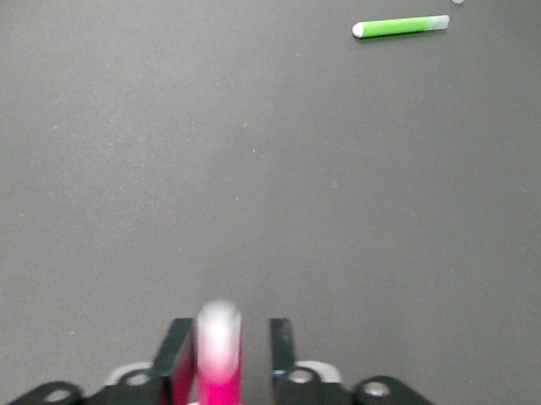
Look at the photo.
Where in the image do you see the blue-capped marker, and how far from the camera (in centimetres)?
I'd need a view that shows the blue-capped marker, and this one doesn't.
Could you estimate how far point <44, 201> is from the camera (centimetres)?
It's 30.7 centimetres away.
What's the camera depth reading for point <124, 145> (centimetres)?
Depth: 34.7 centimetres.
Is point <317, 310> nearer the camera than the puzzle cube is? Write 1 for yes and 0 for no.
There isn't a puzzle cube in this view.
What's the z-distance of the pink marker from the camera (centimetres)?
It's roughly 15.1 centimetres from the lens.
